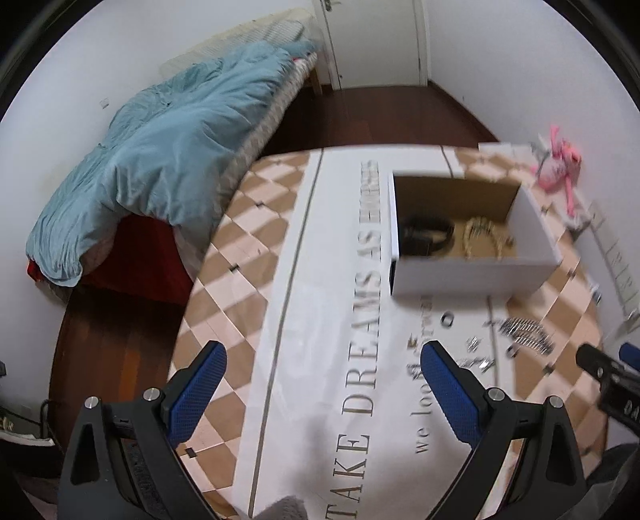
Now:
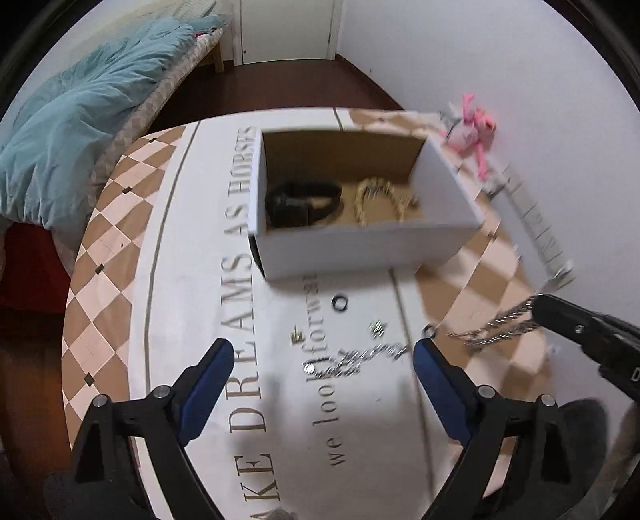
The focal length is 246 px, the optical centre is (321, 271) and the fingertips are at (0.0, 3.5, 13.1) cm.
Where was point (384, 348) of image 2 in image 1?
[475, 360]
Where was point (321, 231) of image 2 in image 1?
[441, 261]
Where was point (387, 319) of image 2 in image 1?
[481, 337]
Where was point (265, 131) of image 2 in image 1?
[396, 174]
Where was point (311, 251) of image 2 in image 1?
[434, 276]
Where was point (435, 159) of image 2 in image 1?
[527, 203]
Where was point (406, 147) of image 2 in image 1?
[505, 192]
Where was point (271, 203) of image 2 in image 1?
[401, 234]
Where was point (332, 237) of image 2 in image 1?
[449, 267]
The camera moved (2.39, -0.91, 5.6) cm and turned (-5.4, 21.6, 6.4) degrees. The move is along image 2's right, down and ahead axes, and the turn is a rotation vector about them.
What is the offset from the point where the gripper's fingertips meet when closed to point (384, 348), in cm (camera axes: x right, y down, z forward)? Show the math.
In image 1: (475, 360)
Lens distortion: too large to triangulate
Depth ≈ 18.8 cm
Right of the camera ≈ 5.1 cm
Down from the camera ≈ 6.2 cm
Offset = (right, down, depth) − fingertips = (5.1, 6.2, 18.8) − (0.0, 3.5, 13.1) = (5.1, 2.7, 5.7) cm
Between the fingers? no
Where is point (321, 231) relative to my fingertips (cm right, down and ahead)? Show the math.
In image 1: (441, 261)
Lens distortion: too large to triangulate
Depth ≈ 14.8 cm
Right of the camera = (x − centre x) × depth ÷ focal length = (321 − 321) × 14.8 ÷ 246 = 0.0 cm
Down from the camera = (y − centre y) × depth ÷ focal length = (231 − 271) × 14.8 ÷ 246 = -2.4 cm
Offset = (right, down, depth) − fingertips = (0.0, -2.4, 14.8) − (0.0, 3.5, 13.1) = (0.0, -5.9, 1.7) cm
Between the fingers? no
